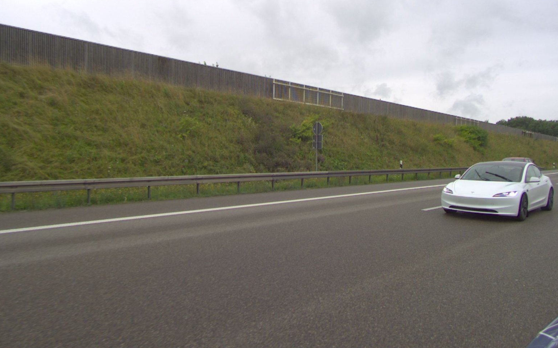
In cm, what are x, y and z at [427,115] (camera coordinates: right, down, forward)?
(2186, -846, 5369)

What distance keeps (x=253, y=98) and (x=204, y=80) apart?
417 centimetres

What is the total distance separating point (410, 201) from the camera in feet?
40.2

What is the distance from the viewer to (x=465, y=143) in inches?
1927

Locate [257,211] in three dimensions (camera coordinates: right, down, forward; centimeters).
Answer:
(-58, 96, 964)

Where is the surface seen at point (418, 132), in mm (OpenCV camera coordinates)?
(16730, -4880, 43573)

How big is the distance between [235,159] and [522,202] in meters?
14.4

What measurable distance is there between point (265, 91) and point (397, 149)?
43.7ft

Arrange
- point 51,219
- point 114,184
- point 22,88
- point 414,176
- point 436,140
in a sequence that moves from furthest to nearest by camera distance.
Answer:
point 436,140, point 414,176, point 22,88, point 114,184, point 51,219

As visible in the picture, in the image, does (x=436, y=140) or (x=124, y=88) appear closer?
(x=124, y=88)

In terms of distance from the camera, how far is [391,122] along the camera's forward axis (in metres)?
41.7

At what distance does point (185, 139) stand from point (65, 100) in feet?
20.6

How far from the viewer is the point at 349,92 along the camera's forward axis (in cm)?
4062

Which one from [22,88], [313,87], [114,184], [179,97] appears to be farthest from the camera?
[313,87]

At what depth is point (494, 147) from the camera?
182 feet

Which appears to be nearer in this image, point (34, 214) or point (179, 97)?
point (34, 214)

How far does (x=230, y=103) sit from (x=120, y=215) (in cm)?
1899

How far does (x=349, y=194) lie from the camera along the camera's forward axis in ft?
46.9

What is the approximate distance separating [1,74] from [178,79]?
36.7 feet

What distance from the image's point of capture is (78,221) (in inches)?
311

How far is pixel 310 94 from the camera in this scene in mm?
36152

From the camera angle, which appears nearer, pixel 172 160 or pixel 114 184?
pixel 114 184

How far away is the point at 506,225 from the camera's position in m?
8.13
